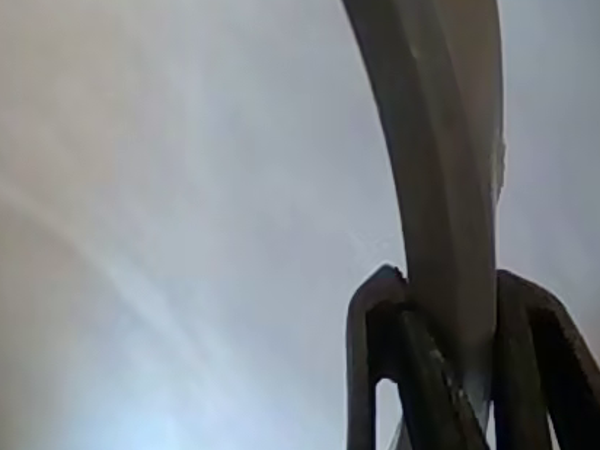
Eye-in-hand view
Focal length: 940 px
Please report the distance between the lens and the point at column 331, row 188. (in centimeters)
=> Roughly 69.0 centimeters.
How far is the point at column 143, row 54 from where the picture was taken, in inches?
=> Somewhere near 23.4 inches.
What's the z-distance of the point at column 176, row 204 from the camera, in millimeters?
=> 661 millimeters.
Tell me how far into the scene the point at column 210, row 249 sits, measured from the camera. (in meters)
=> 0.689 meters or so.
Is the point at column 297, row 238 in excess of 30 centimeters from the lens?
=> yep
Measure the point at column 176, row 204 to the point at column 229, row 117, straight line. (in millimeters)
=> Around 74 millimeters, point to point.
